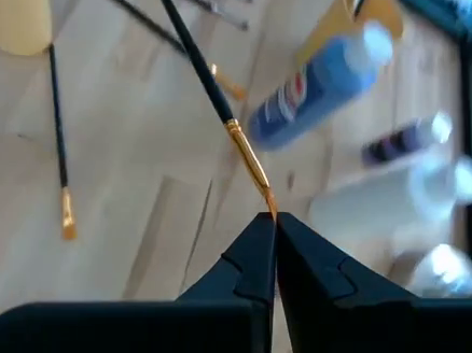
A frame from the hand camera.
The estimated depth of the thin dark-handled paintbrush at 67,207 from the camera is 10.9 inches.
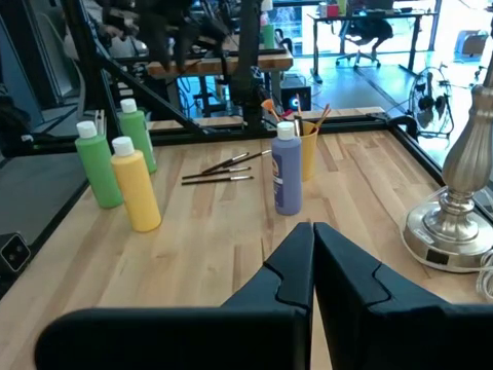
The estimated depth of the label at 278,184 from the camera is 22.4 inches.
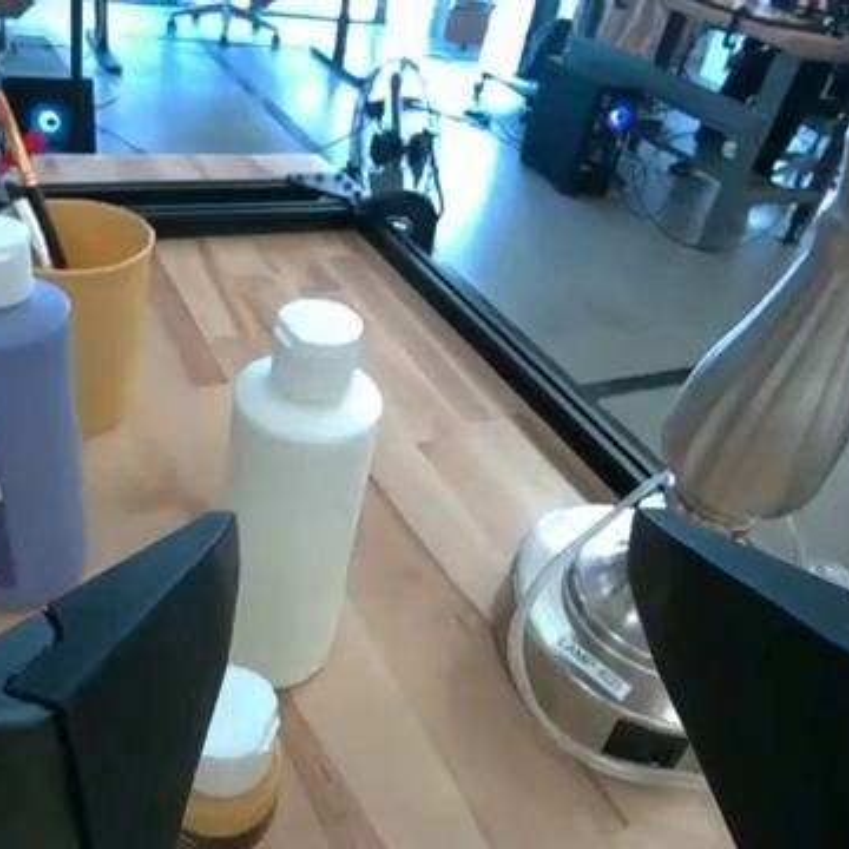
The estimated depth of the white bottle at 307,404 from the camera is 9.5 inches.
